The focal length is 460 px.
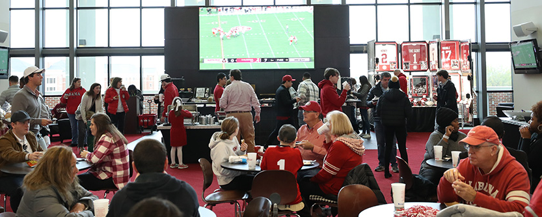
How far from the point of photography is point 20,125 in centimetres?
422

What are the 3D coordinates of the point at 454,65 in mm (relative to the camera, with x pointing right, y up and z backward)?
(5412, 1266, -13882)

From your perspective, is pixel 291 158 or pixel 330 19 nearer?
pixel 291 158

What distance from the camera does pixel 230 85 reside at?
7777 mm

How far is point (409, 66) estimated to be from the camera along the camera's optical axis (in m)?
14.0

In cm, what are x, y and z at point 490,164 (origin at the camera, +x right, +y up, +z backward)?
(125, -32, -269)

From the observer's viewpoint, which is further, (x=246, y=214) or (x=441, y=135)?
(x=441, y=135)

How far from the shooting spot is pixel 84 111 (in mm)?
8434

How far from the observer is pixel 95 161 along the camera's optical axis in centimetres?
417

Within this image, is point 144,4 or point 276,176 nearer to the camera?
point 276,176

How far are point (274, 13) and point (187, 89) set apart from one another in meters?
3.20

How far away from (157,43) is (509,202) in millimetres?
14121

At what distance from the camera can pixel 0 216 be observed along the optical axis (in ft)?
8.22

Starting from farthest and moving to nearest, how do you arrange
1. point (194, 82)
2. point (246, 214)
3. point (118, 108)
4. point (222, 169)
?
1. point (194, 82)
2. point (118, 108)
3. point (222, 169)
4. point (246, 214)

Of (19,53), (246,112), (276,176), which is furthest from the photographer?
(19,53)

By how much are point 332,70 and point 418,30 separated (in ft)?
29.6

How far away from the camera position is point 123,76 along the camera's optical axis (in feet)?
50.3

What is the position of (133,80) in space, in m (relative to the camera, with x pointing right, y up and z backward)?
(-4.62, 0.94, -15.28)

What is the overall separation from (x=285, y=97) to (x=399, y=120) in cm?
279

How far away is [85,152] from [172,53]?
26.9 feet

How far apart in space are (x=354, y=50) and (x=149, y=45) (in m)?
6.81

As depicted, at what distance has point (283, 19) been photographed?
499 inches

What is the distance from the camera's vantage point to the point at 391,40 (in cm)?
1548
